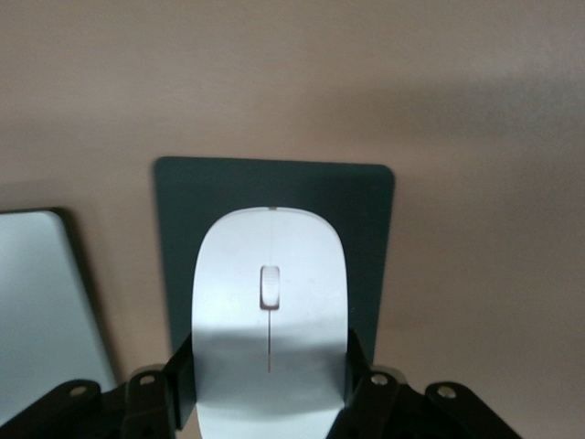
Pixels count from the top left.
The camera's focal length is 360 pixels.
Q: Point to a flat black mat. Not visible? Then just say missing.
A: (275, 187)
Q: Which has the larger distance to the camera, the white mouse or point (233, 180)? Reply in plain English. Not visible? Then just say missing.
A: Point (233, 180) lies farther out.
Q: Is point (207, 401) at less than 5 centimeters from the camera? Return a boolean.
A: False
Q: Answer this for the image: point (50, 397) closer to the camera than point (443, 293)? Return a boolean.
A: True
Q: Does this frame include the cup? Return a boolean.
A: False
